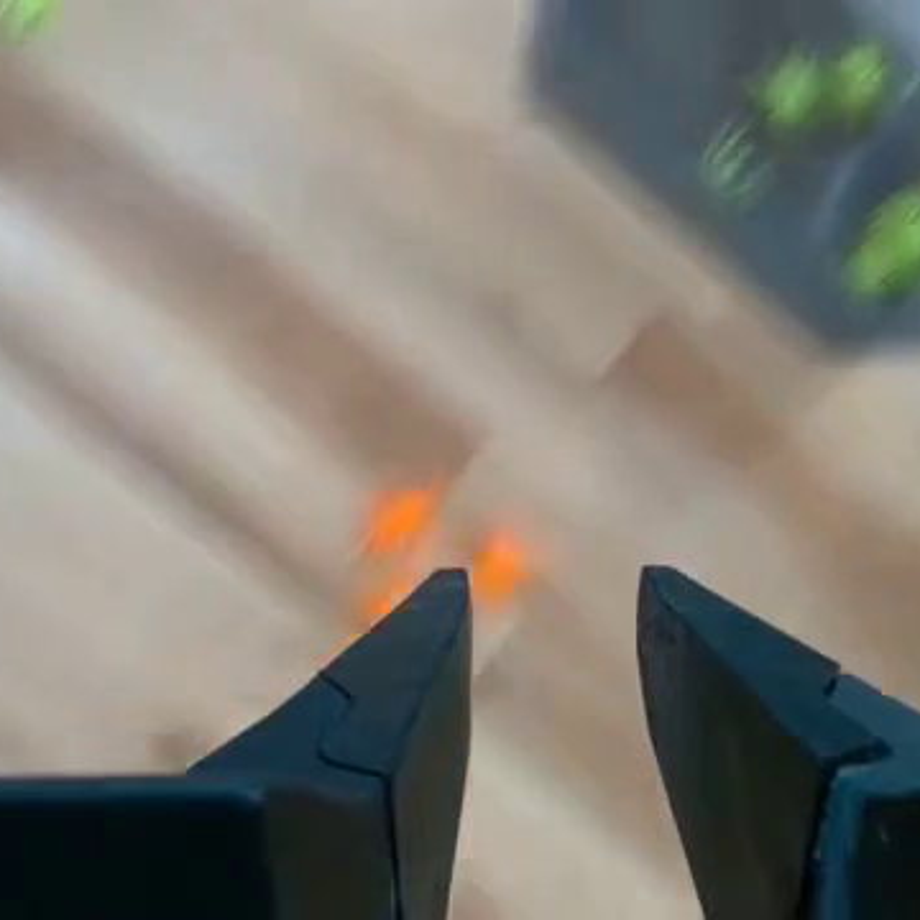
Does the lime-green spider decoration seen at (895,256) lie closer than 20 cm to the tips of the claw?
No
